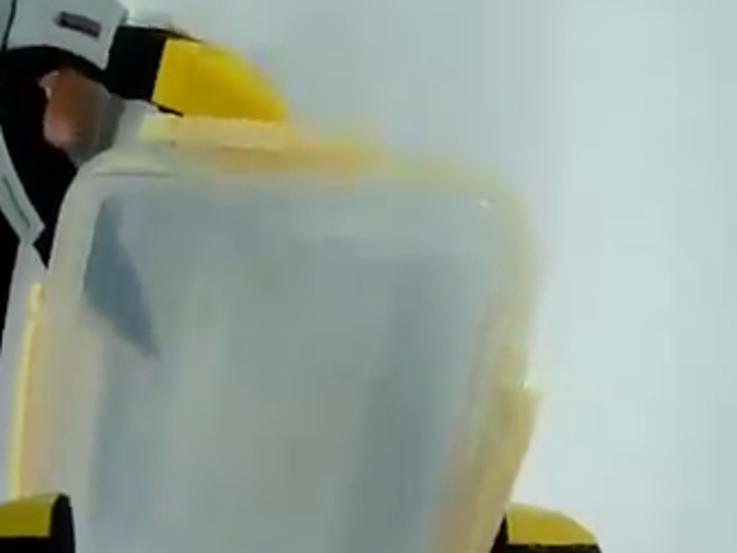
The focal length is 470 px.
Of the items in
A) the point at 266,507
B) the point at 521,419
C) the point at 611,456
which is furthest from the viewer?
the point at 266,507

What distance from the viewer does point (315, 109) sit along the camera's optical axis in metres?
0.197

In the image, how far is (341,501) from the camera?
0.166 meters

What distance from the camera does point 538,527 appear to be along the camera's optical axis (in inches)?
3.57

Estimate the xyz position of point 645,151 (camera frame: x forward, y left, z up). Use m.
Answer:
(0.162, -0.115, 0.051)

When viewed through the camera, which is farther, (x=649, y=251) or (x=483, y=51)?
(x=483, y=51)

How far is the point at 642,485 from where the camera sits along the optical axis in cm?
14.2

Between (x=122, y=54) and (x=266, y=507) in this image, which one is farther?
(x=266, y=507)

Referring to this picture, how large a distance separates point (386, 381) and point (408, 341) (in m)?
0.017

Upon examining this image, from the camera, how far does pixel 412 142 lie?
18.5 centimetres

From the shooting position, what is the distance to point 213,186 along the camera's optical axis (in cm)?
20.3

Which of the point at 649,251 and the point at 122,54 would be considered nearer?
the point at 122,54

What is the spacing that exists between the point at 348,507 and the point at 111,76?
17.7 centimetres

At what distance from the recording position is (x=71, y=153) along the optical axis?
178 mm

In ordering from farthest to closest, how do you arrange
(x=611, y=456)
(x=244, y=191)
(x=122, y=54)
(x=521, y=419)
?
(x=244, y=191), (x=611, y=456), (x=122, y=54), (x=521, y=419)

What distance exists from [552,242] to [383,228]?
6.5cm

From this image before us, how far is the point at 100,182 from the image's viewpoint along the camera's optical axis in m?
0.129

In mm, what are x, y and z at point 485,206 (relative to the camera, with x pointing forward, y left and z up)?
(174, -45, 26)

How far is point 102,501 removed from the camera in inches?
7.47

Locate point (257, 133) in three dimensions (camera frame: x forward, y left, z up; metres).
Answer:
(0.107, 0.026, 0.035)

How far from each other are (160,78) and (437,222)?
0.361 ft

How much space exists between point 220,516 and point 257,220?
13.1 centimetres

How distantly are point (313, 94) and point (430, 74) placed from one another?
5.3cm
